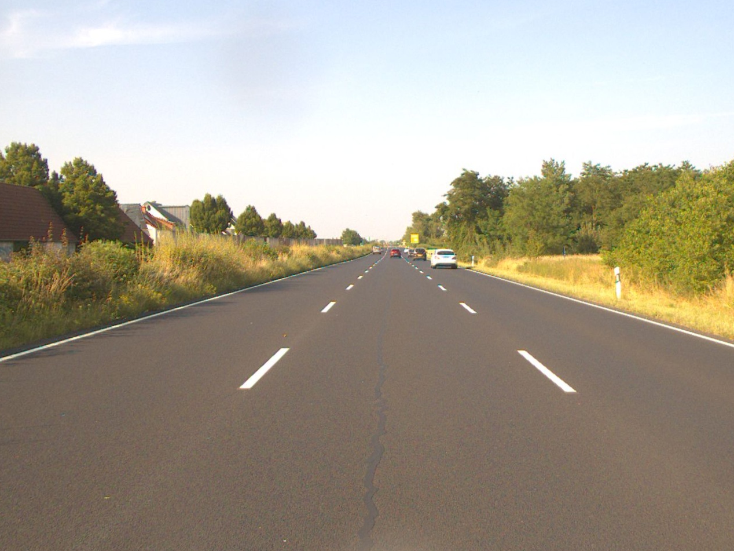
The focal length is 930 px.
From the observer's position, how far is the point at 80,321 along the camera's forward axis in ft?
57.6

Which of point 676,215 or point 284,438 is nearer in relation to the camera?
point 284,438

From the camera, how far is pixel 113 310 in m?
19.3

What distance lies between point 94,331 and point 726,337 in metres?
11.1

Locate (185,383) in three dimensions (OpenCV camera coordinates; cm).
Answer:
(-202, 115, 1061)

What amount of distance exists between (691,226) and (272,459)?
29.1 metres

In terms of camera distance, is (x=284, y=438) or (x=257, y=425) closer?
(x=284, y=438)

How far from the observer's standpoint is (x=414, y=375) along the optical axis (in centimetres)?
1101

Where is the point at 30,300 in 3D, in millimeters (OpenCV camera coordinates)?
(-5768, 407, 16406)

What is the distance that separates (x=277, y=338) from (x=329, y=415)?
286 inches

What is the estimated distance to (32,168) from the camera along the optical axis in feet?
251

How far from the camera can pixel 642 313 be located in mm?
22243

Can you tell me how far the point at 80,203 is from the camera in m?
75.6

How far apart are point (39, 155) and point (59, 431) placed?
245 ft

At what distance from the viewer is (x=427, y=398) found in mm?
9611

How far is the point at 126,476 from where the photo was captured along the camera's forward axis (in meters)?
6.39

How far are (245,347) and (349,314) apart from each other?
6.99 metres

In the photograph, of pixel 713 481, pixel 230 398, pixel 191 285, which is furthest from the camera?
pixel 191 285

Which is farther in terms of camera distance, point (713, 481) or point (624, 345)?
point (624, 345)

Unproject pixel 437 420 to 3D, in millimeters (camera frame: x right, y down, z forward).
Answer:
(634, 1233, 8358)

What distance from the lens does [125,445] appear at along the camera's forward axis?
7346mm

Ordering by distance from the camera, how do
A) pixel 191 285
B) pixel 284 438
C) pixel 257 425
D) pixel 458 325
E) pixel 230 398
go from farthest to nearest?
pixel 191 285 → pixel 458 325 → pixel 230 398 → pixel 257 425 → pixel 284 438

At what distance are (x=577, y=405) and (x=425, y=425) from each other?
1.89m
